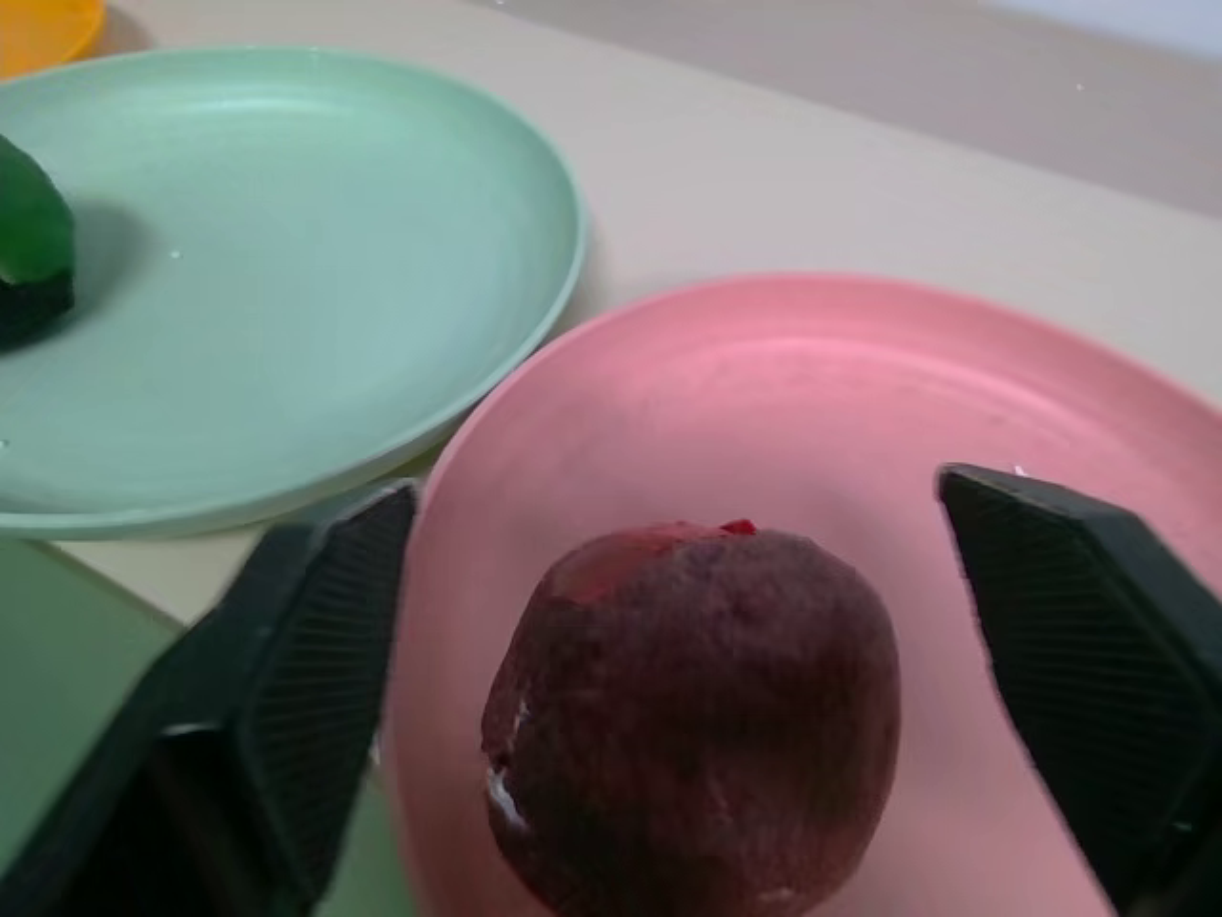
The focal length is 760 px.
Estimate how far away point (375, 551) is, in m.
0.084
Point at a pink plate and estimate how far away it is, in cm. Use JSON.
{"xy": [917, 419], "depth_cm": 19.2}
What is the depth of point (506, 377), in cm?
16.7
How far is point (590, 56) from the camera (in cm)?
33.7
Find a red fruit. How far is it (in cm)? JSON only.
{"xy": [695, 719], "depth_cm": 8.7}
